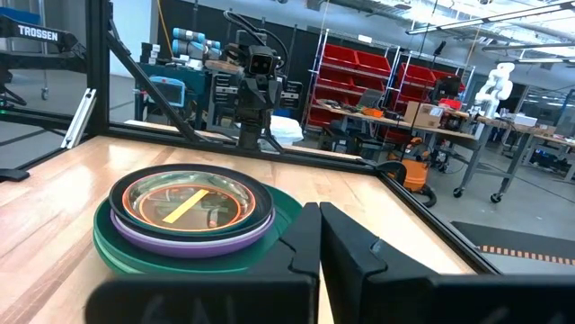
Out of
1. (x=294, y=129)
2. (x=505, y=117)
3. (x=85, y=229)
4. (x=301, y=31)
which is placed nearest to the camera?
(x=85, y=229)

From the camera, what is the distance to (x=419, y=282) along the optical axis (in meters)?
0.039

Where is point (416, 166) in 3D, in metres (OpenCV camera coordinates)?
(1.337, 0.029, 3.025)

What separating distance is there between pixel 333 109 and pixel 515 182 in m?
3.539

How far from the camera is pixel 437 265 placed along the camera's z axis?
0.439 meters

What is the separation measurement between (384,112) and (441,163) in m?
1.568

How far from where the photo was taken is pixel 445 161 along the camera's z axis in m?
3.956

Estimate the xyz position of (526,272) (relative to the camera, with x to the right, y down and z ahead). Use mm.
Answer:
(1723, 782, 2087)

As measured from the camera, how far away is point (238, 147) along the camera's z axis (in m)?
0.728

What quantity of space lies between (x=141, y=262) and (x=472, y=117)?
3.601m

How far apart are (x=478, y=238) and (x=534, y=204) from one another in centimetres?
184.5

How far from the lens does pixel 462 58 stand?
4.781m

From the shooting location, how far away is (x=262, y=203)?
1.160 ft

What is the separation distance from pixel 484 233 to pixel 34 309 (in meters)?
3.081

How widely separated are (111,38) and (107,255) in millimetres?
535

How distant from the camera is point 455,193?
338.3cm

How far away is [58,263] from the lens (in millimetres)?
296

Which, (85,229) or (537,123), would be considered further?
(537,123)

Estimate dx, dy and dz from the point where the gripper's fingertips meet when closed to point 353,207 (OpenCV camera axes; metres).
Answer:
(0.119, 0.067, 0.466)

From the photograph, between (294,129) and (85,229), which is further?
(294,129)

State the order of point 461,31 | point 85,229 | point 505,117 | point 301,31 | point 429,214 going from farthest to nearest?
point 461,31 > point 301,31 > point 505,117 > point 429,214 > point 85,229

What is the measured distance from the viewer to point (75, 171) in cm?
48.2

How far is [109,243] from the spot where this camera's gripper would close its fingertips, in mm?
227

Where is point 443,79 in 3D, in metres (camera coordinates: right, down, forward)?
(1.922, -1.044, 3.580)

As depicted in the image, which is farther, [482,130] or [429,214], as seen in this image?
[482,130]

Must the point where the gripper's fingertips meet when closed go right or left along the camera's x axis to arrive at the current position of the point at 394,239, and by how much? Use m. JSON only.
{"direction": "right", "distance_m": 0.167}

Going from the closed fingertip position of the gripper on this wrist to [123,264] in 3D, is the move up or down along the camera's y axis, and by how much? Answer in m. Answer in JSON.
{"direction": "down", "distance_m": 0.068}
